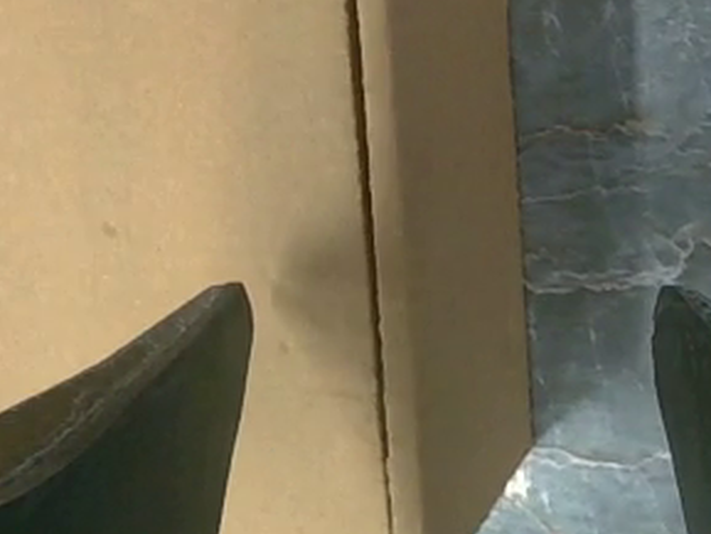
Query: What is the distance between the camera and the box located at (x=1, y=25)? In m, please. Round it. Just the number.
Result: 0.18
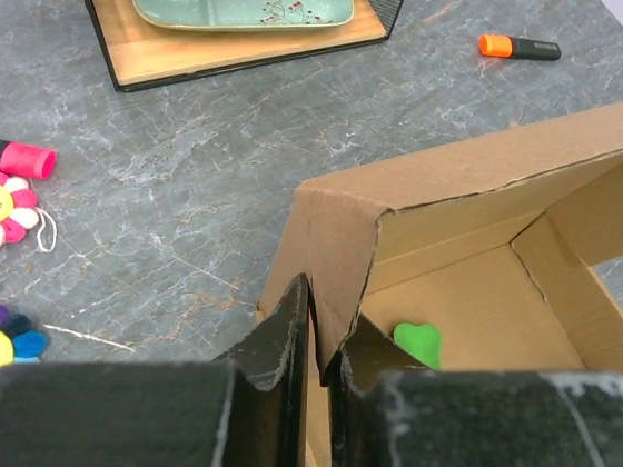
Query: What is the distance between the camera and the spot at pixel (x=109, y=106)? In m, please. Round it. Just the number.
Result: 0.40
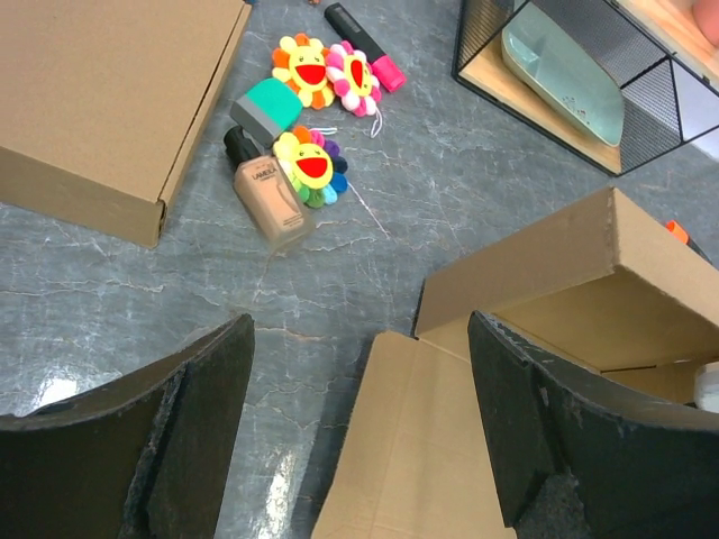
Query: What is the distance between the camera and the foundation bottle located at (x=267, y=197)? In m, please. Round it. Just the number.
Result: 0.33
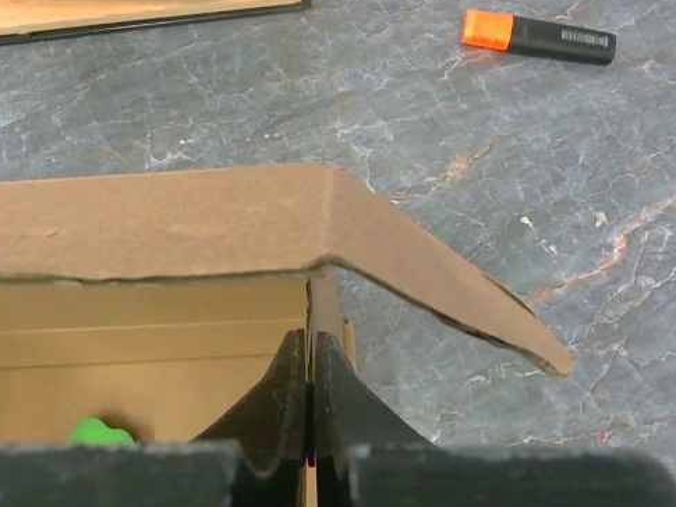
Query: What is the distance between the camera and the orange-capped highlighter located at (x=538, y=35)? In m, please. Round it. Just the number.
Result: 0.39
